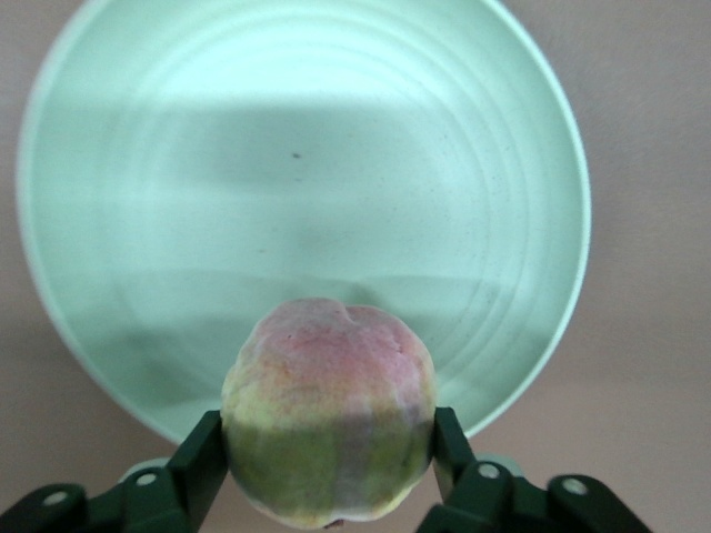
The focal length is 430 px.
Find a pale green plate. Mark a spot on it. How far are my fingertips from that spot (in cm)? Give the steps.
Where the fingertips would meet: at (329, 424), depth ≈ 16.4 cm
Pale green plate: at (230, 158), depth ≈ 17.9 cm
Ahead = object depth - fingertip depth = 17.9 - 16.4 = 1.5 cm
Right of the fingertips ≈ -4.2 cm
Down from the fingertips ≈ -10.6 cm
Straight-line distance = √(ahead² + right² + down²) = √(1.5² + (-4.2)² + (-10.6)²) = 11.5 cm
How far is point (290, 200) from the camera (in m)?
0.184
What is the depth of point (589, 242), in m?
0.188
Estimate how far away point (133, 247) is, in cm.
19.1
